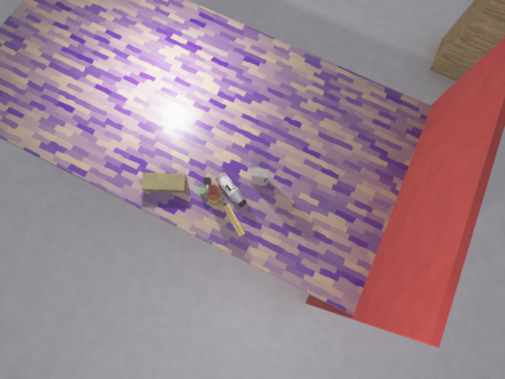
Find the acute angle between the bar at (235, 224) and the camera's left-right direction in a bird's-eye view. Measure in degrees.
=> 61
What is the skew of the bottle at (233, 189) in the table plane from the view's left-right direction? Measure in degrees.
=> 51
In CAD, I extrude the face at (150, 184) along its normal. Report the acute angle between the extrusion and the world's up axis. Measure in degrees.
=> 0
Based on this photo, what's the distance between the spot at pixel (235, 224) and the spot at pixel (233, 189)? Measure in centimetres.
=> 12
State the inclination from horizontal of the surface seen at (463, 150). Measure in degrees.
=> 90
